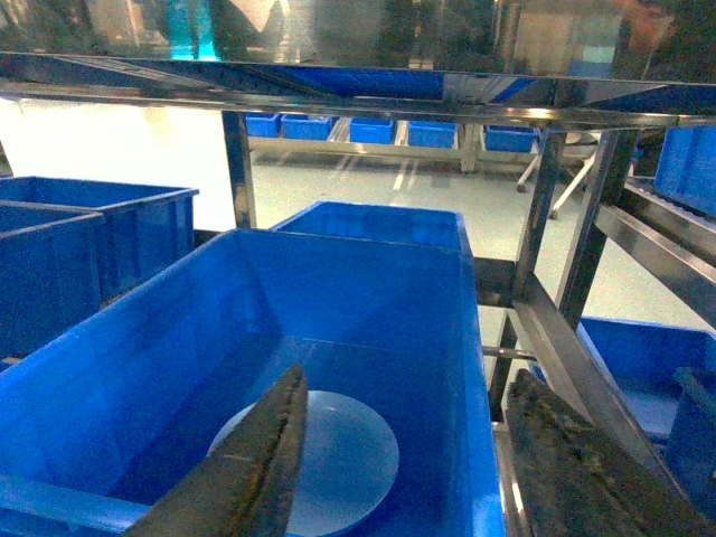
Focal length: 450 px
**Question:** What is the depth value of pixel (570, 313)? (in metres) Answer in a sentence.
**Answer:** It's about 0.970 m away.

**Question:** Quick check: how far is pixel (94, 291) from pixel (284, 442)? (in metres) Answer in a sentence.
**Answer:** I'd say 0.825 m.

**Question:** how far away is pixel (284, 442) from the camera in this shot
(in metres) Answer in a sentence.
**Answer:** Its depth is about 0.079 m.

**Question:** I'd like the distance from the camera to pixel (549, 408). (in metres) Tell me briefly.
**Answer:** Approximately 0.082 m.

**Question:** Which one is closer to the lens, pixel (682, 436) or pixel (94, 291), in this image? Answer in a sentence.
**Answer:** Pixel (682, 436) is nearer the lens.

